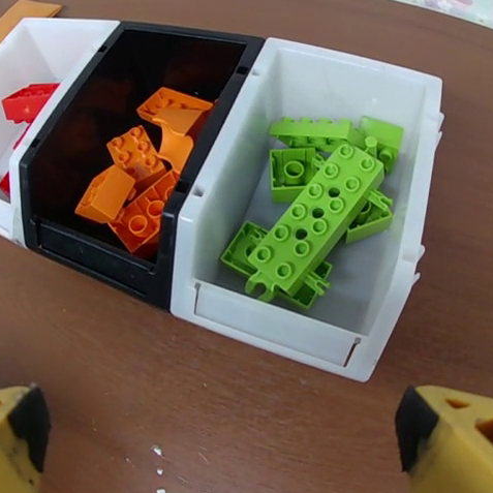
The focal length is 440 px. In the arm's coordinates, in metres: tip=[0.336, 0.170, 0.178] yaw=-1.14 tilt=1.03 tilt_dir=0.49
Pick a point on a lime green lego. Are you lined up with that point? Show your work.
Lime green lego: at (312, 225)
Spot straight below the gripper: (268, 431)
Gap right in the picture ~ 0.030 m
Gap up in the picture ~ 0.112 m
Picture right, in the arm's axes = (cos(yaw), sin(yaw)) = (cos(-1.14), sin(-1.14)) = (0.418, -0.909)
Picture up, in the arm's axes = (-sin(yaw), cos(yaw)) = (0.909, 0.418)
Move = gap right * picture right + gap up * picture up = 0.030 * (0.418, -0.909) + 0.112 * (0.909, 0.418) = (0.114, 0.020) m
New position = tip + move = (0.336, 0.170) + (0.114, 0.020) = (0.450, 0.190) m
Length of the move = sqrt(0.114**2 + 0.020**2) = 0.116 m
Lined up (within 0.02 m)? 0.116 >= 0.02, so no
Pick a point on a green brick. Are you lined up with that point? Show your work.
Green brick: at (324, 133)
Spot straight below the gripper: (268, 431)
Gap right in the picture ~ 0.044 m
Gap up in the picture ~ 0.172 m
Picture right, in the arm's axes = (cos(yaw), sin(yaw)) = (cos(-1.14), sin(-1.14)) = (0.418, -0.909)
Picture up, in the arm's axes = (-sin(yaw), cos(yaw)) = (0.909, 0.418)
Move = gap right * picture right + gap up * picture up = 0.044 * (0.418, -0.909) + 0.172 * (0.909, 0.418) = (0.175, 0.032) m
New position = tip + move = (0.336, 0.170) + (0.175, 0.032) = (0.511, 0.202) m
Length of the move = sqrt(0.175**2 + 0.032**2) = 0.178 m
Lined up (within 0.02 m)? 0.178 >= 0.02, so no
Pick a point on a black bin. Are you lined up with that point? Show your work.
Black bin: at (146, 57)
Spot straight below the gripper: (268, 431)
Gap right in the picture ~ -0.082 m
Gap up in the picture ~ 0.263 m
Picture right, in the arm's axes = (cos(yaw), sin(yaw)) = (cos(-1.14), sin(-1.14)) = (0.418, -0.909)
Picture up, in the arm's axes = (-sin(yaw), cos(yaw)) = (0.909, 0.418)
Move = gap right * picture right + gap up * picture up = -0.082 * (0.418, -0.909) + 0.263 * (0.909, 0.418) = (0.205, 0.184) m
New position = tip + move = (0.336, 0.170) + (0.205, 0.184) = (0.541, 0.354) m
Length of the move = sqrt(0.205**2 + 0.184**2) = 0.275 m
Lined up (within 0.02 m)? 0.275 >= 0.02, so no
